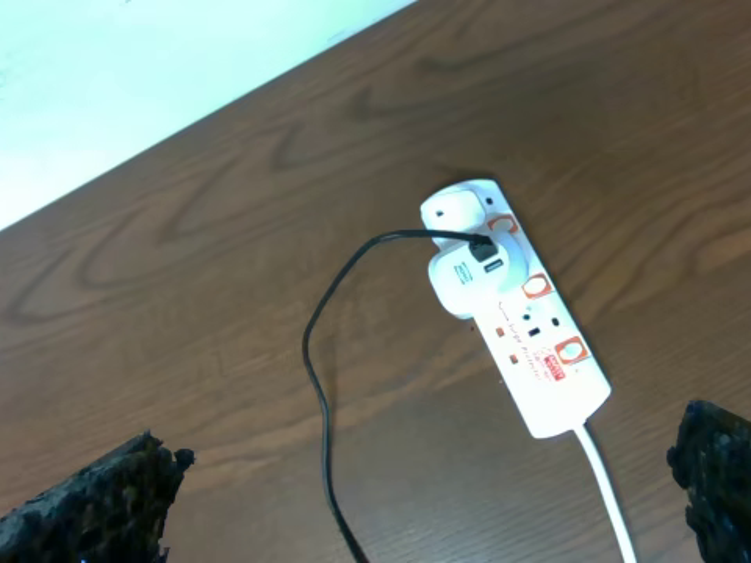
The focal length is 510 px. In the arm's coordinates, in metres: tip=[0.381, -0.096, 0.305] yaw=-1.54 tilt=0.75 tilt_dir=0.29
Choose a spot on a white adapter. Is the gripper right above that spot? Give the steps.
White adapter: pixel (495, 288)
Spot straight below the gripper: (500, 441)
Offset right in the image ≈ 0.004 m
Offset up in the image ≈ 0.105 m
Image right, in the arm's axes = (cos(yaw), sin(yaw)) = (cos(-1.54), sin(-1.54)) = (0.031, -1.000)
Image up, in the arm's axes = (-sin(yaw), cos(yaw)) = (1.000, 0.031)
Move = offset right × image right + offset up × image up = 0.004 × (0.031, -1.000) + 0.105 × (1.000, 0.031) = (0.105, -0.001) m
Target = tip + move = (0.381, -0.096) + (0.105, -0.001) = (0.486, -0.097) m
Length of the move = √(0.105² + (-0.001)²) = 0.105 m
Lined up (within 0.02 m)? 0.105 ≥ 0.02, so no
